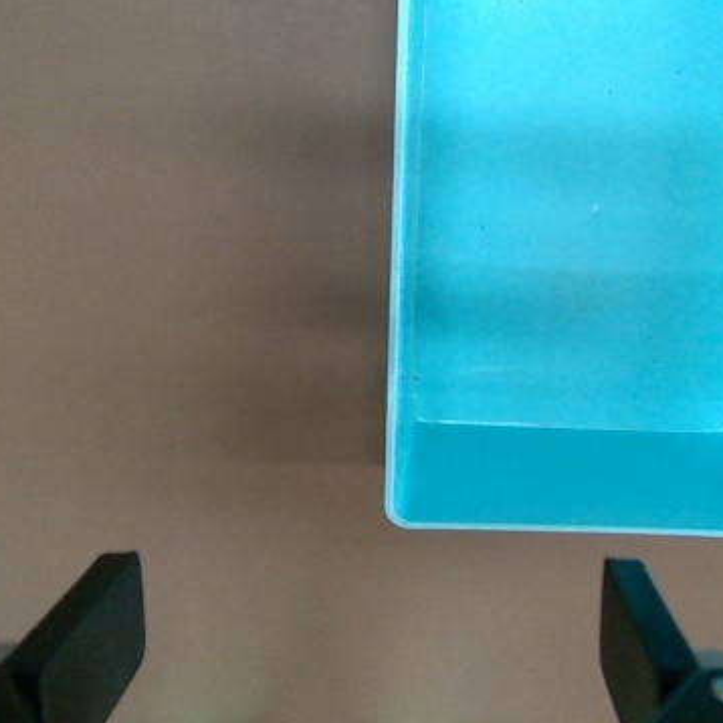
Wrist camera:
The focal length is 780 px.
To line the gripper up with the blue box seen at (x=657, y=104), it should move 14.5 cm to the right and 13.6 cm up.
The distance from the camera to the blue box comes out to 45.3 cm.
